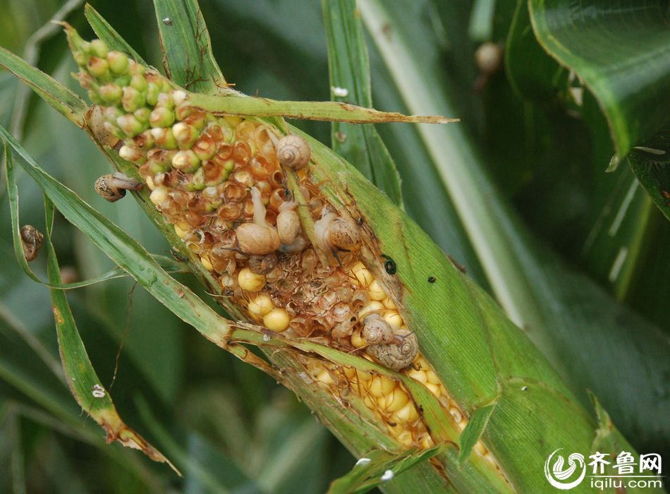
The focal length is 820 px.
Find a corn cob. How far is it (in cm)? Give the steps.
Location: (261, 232)
Endpoints: (74, 31), (494, 461)
Apparent span = √((494 - 74)² + (461 - 31)²) = 601 px
Real span ≈ 17.1 cm
Depth = focal length · real span / apparent span = 820 · 17.1 / 601 = 23.3 cm
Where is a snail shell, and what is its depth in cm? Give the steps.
Location: (396, 351)
Endpoints: (374, 358), (418, 343)
Apparent span = √((418 - 374)² + (358 - 343)²) = 46 px
Real span ≈ 1.4 cm
Depth = focal length · real span / apparent span = 820 · 1.4 / 46 = 25.0 cm
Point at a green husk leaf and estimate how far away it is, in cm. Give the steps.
Location: (84, 366)
Endpoints: (44, 200), (177, 473)
Apparent span = √((177 - 44)² + (473 - 200)²) = 304 px
Real span ≈ 9.4 cm
Depth = focal length · real span / apparent span = 820 · 9.4 / 304 = 25.4 cm
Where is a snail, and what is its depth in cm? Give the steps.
Location: (257, 231)
Endpoints: (254, 187), (259, 255)
Apparent span = √((259 - 254)² + (255 - 187)²) = 68 px
Real span ≈ 1.9 cm
Depth = focal length · real span / apparent span = 820 · 1.9 / 68 = 22.9 cm
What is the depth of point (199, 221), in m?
0.231
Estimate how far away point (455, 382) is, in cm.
25.0
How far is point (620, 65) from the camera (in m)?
0.230
